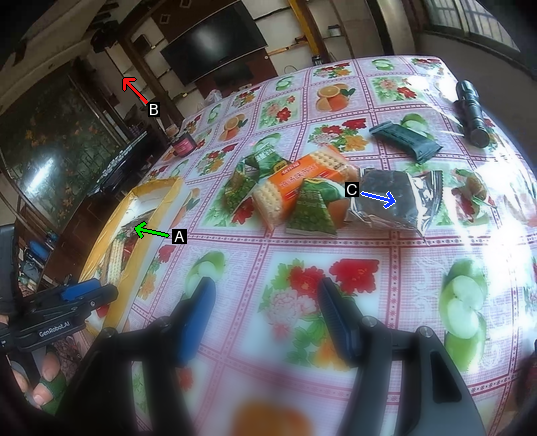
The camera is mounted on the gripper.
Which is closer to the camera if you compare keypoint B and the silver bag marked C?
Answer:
The silver bag marked C.
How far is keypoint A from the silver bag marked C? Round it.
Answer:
Approx. 0.31 m.
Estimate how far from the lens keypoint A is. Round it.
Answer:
Approx. 0.26 m.
